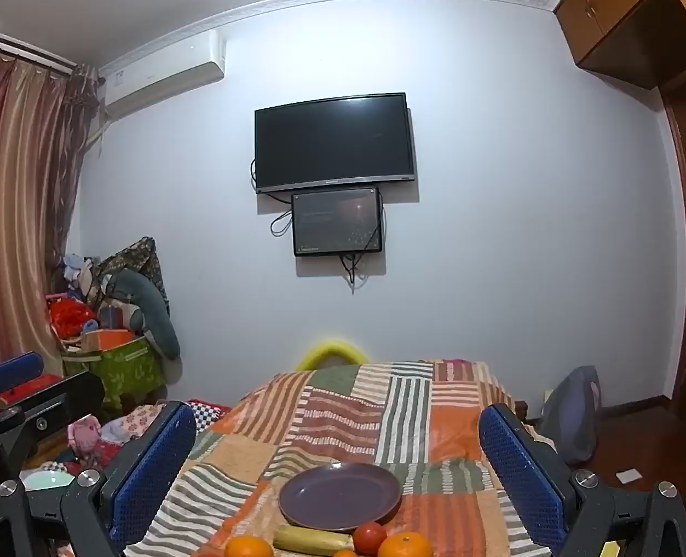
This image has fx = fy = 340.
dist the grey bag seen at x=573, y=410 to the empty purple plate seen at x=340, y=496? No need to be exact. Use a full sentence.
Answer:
Going straight from the grey bag seen at x=573, y=410 to the empty purple plate seen at x=340, y=496 covers 4 ft.
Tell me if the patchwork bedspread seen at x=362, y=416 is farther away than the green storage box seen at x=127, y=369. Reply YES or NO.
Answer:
NO
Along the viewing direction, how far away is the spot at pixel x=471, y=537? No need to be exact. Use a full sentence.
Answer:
The spot at pixel x=471, y=537 appears at a camera distance of 1 ft.
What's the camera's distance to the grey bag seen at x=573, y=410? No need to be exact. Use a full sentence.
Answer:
The depth of the grey bag seen at x=573, y=410 is 4 ft.
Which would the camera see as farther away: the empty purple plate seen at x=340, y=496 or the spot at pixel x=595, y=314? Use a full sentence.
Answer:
Between the empty purple plate seen at x=340, y=496 and the spot at pixel x=595, y=314, the more distant from the lens is the spot at pixel x=595, y=314.
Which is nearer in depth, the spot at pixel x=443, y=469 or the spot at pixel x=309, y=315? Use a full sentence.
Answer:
Between the spot at pixel x=443, y=469 and the spot at pixel x=309, y=315, the one closer to the camera is the spot at pixel x=443, y=469.
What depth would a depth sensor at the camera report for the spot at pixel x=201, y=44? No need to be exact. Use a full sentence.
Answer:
In this image, the depth of the spot at pixel x=201, y=44 is roughly 5 ft.
